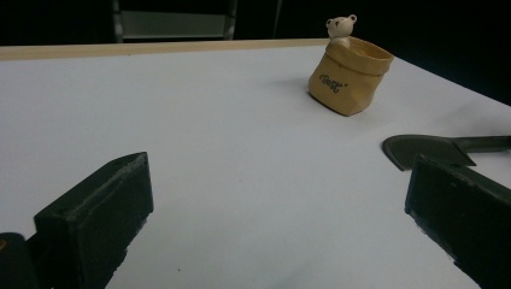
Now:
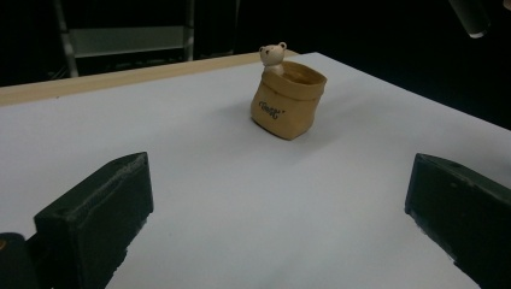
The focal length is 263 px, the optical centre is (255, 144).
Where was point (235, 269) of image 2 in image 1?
[303, 219]
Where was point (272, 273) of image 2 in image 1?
[339, 228]
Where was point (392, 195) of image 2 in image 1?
hidden
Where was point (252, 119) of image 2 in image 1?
[309, 94]
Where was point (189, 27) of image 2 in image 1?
[231, 16]
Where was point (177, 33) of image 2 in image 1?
[219, 22]
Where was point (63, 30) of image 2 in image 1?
[115, 11]
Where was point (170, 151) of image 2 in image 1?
[233, 111]
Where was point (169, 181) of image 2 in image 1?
[234, 136]
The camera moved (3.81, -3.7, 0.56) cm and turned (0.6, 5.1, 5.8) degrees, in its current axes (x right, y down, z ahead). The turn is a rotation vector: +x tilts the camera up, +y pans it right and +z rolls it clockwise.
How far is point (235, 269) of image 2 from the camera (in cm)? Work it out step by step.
In image 1: (303, 219)
Lens distortion: small
Without the rotation = (303, 219) rotated by (-0.6, -5.1, -5.8) degrees = (287, 217)
Disparity in x = 287 - 235 = 52 px
Pixels from centre = 287 - 255 = 32 px
Depth = (focal length × move right - pixels from centre × move ahead) / disparity = (263 × 3.81 - 32 × 0.56) / 52 = (1002.03 - 17.92) / 52 = 984.11 / 52 = 18.9 cm
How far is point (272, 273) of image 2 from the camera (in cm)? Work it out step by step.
In image 1: (339, 228)
Lens distortion: small
Without the rotation = (339, 228) rotated by (-0.6, -5.1, -5.8) degrees = (322, 221)
Disparity in y = 221 - 273 = -52 px
Pixels from centre = 221 - 144 = 77 px
Depth = (focal length × move down - pixels from centre × move ahead) / disparity = (263 × (-3.7) - 77 × 0.56) / (-52) = (-973.1 - 43.12) / (-52) = -1016.22 / (-52) = 19.5 cm
